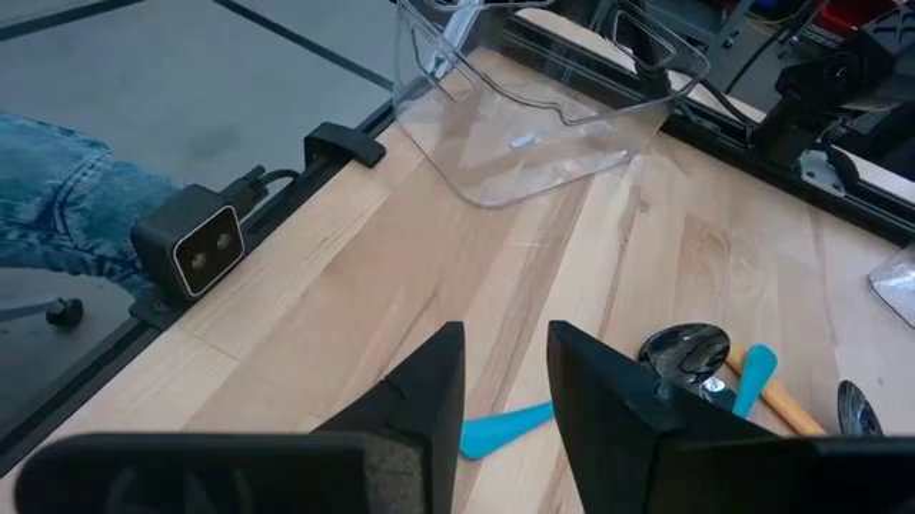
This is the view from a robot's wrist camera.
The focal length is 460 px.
[request] Please indicate whether the blue handle located at (761, 363) is to the left or right of the robot's gripper in the image.
[reply] right
[request] What horizontal direction in the frame should the black-bowled spoon located at (859, 423) be shifted so that it lines up with the gripper?
[reply] left
